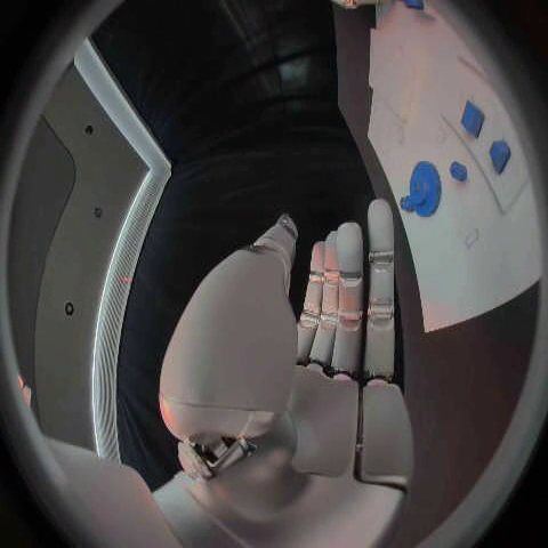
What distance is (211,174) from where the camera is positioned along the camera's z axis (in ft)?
3.285

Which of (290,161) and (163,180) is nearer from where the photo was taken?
(290,161)

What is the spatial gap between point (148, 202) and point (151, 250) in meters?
0.481

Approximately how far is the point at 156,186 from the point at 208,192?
2.808 ft

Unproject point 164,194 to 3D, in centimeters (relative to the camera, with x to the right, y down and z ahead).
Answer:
(-110.2, -63.5, 123.0)

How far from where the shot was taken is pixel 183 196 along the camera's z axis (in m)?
1.059

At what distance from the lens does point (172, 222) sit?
100.8 cm

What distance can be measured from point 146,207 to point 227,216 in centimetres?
108.2

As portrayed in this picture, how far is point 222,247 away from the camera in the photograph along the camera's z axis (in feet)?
2.469

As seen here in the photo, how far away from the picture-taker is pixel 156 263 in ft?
3.102

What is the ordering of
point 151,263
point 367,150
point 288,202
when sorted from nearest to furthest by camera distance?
point 367,150 < point 288,202 < point 151,263

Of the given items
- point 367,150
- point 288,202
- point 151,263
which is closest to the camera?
point 367,150

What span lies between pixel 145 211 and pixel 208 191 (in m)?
0.819

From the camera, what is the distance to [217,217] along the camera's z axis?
83.1 cm

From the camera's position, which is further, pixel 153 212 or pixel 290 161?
pixel 153 212

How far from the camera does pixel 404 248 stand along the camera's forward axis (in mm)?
207

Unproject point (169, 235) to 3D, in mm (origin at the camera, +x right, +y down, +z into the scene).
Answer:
(-786, -229, 975)

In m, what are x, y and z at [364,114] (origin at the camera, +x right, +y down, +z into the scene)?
(0.216, -0.311, 0.263)

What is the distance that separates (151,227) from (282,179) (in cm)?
126.2

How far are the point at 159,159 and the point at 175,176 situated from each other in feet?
0.862

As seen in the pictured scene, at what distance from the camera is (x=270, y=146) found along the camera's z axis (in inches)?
34.02

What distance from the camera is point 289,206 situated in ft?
2.257
